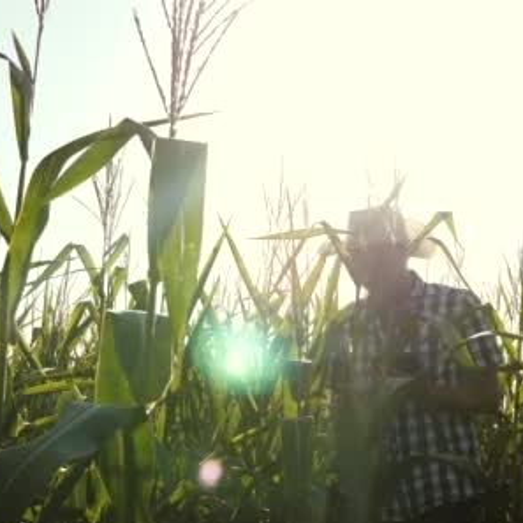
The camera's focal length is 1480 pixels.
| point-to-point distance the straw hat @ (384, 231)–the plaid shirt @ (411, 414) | 1.05 metres |
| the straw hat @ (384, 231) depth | 3.82 metres |
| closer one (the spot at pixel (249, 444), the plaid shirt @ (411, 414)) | the spot at pixel (249, 444) |
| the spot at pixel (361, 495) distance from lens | 3.52 metres |
